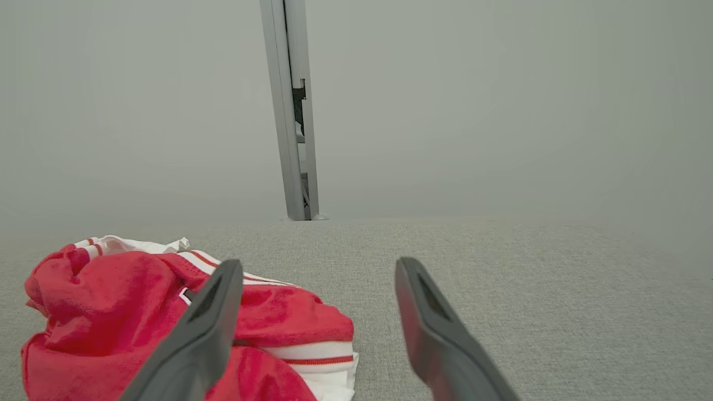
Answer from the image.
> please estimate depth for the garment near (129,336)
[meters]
Close to 0.197 m.
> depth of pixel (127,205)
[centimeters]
Depth: 73.2 cm.
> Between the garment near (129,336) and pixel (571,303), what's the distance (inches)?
That's roughly 12.5 in.
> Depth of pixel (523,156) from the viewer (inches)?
The depth is 29.1 in.
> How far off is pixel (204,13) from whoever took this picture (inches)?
The depth is 24.4 in.
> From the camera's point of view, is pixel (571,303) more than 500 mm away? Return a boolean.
False
